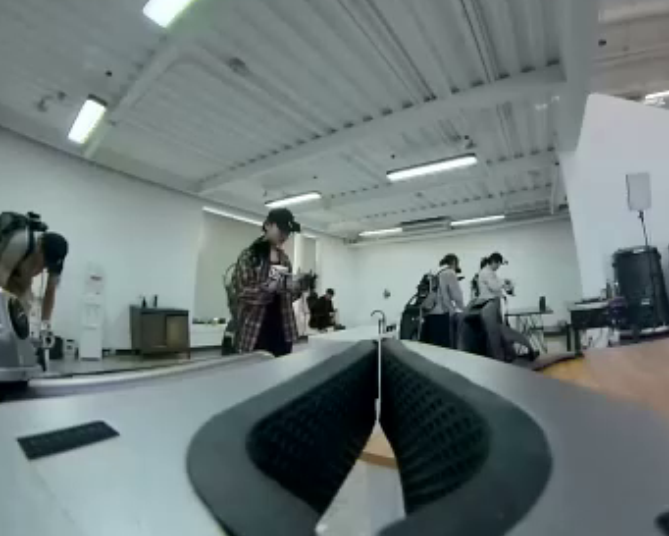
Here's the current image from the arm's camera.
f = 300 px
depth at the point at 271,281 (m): 1.82
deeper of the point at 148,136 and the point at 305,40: point at 148,136
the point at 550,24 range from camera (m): 1.42
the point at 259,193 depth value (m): 5.22
